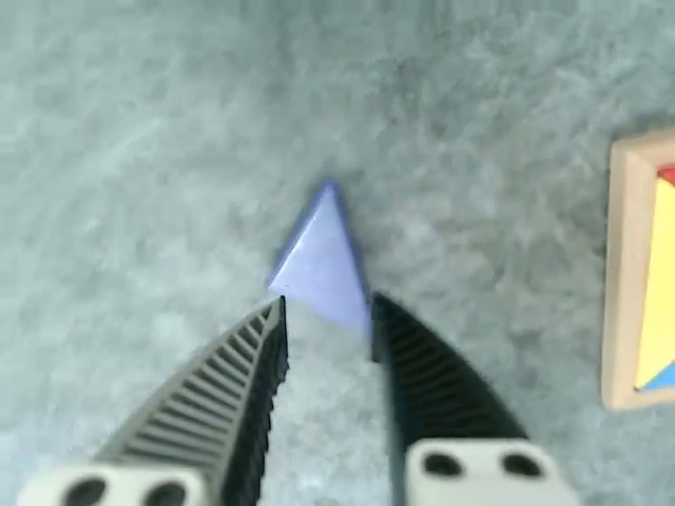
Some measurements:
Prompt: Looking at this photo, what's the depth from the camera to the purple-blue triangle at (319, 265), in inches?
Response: 6.6 inches

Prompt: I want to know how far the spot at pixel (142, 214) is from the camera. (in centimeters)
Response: 16.4 centimeters

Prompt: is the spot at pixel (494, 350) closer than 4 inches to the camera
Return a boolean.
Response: False

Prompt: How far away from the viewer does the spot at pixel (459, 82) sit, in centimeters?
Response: 14.7 centimeters

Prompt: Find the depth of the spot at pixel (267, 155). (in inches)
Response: 6.1 inches

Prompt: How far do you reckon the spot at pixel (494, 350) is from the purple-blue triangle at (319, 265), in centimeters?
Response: 8.5 centimeters

